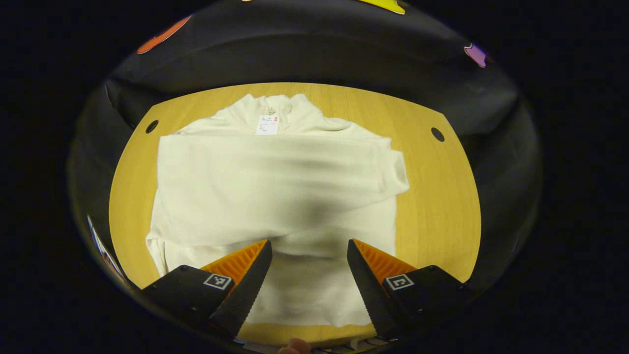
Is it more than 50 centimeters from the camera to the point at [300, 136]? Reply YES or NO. NO
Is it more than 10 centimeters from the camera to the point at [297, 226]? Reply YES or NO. YES
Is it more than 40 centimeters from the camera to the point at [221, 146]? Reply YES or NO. NO
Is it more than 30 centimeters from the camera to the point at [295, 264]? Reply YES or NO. NO
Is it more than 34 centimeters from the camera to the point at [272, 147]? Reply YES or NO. NO
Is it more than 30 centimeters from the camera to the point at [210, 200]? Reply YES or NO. NO
